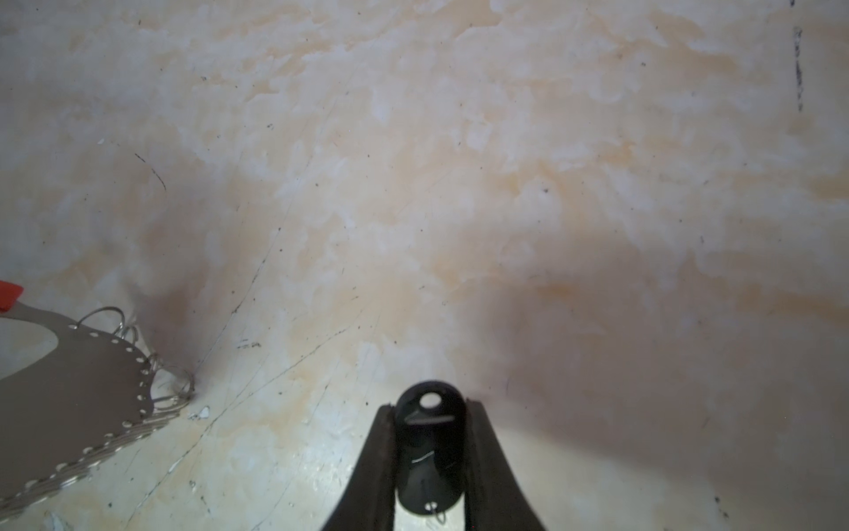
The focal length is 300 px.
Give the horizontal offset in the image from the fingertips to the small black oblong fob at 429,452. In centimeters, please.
Right by 0.1 cm.
